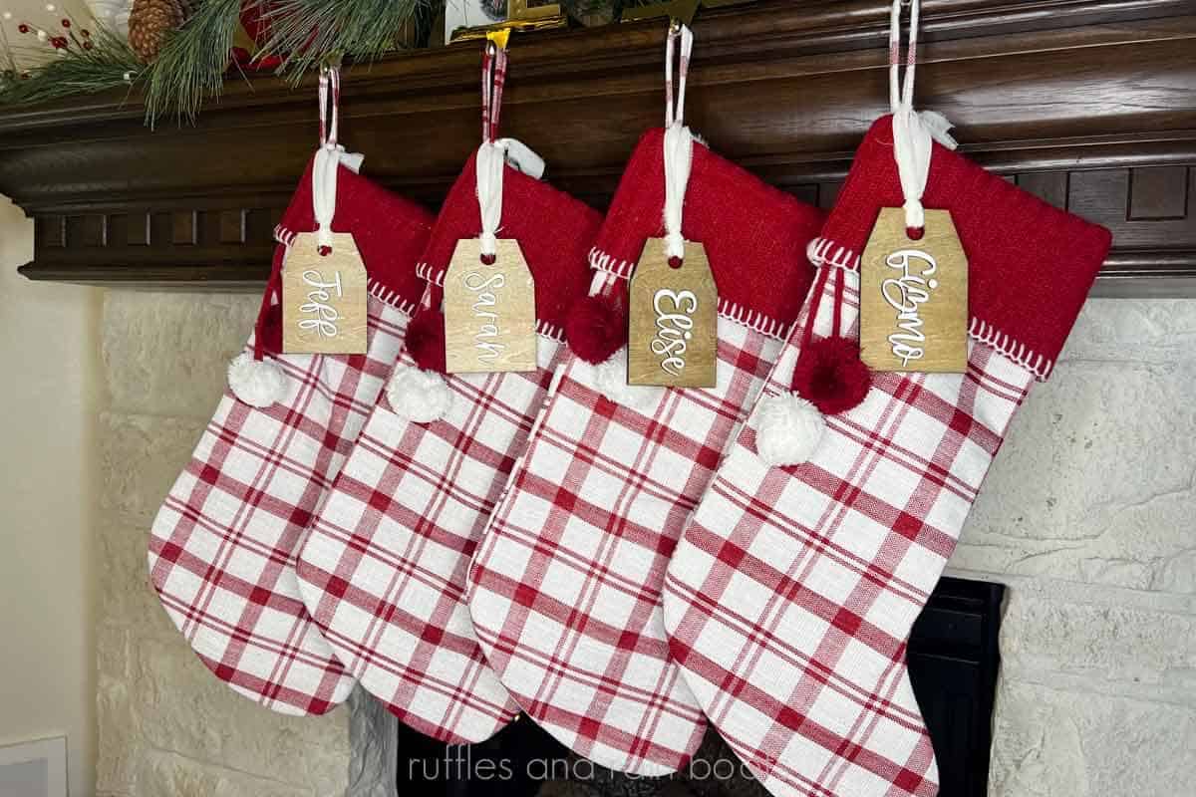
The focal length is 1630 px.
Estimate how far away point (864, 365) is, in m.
1.084
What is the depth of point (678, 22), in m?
1.118
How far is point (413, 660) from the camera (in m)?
1.257
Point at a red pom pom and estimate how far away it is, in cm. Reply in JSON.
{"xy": [831, 376], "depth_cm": 107.8}
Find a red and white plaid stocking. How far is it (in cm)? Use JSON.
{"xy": [438, 481], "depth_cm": 125.4}
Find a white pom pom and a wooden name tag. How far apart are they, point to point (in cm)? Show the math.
White pom pom: pixel (788, 429), depth ≈ 107.2 cm
Wooden name tag: pixel (914, 297), depth ≈ 107.7 cm
Gap in the image plane ≈ 12.1 cm
Depth gap = 107.7 − 107.2 = 0.5 cm
Total distance = √(gap in the image plane² + depth gap²) = √(12.1² + 0.5²) = 12.1 cm
